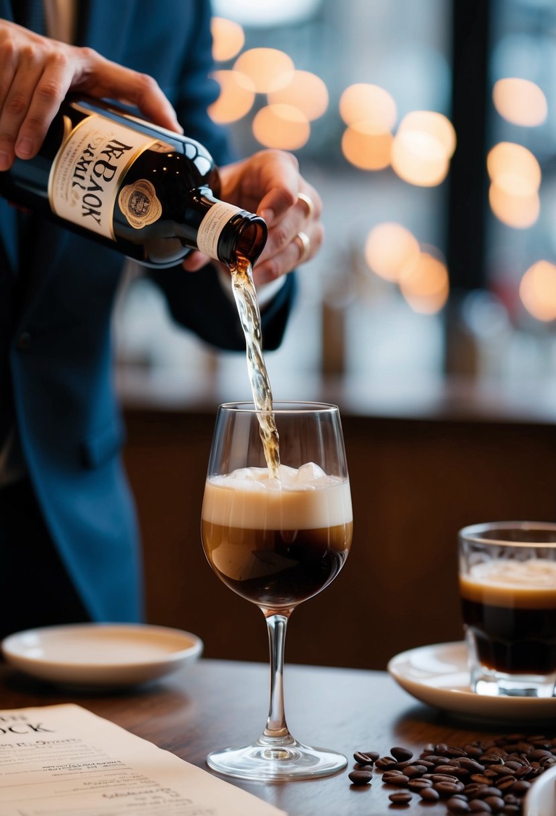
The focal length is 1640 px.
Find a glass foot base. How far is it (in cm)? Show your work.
Pixel: (276, 761)
Edge pixels: (206, 761), (347, 761)
Size in the image = 347 - 206 = 141 px
Actual size ≈ 7.4 cm
Distance from the camera = focal length · actual size / size in the image = 1640 · 7.4 / 141 = 86.1 cm
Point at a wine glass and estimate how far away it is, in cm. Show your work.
Pixel: (276, 549)
Edge pixels: (276, 402), (276, 778)
Size in the image = 778 - 402 = 376 px
Actual size ≈ 20.1 cm
Distance from the camera = focal length · actual size / size in the image = 1640 · 20.1 / 376 = 87.7 cm
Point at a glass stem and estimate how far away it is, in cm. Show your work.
Pixel: (276, 678)
Edge pixels: (276, 615), (276, 739)
Size in the image = 739 - 615 = 124 px
Actual size ≈ 6.7 cm
Distance from the camera = focal length · actual size / size in the image = 1640 · 6.7 / 124 = 88.6 cm
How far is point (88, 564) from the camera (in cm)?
124.6
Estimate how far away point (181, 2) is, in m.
1.245
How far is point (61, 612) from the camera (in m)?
1.246
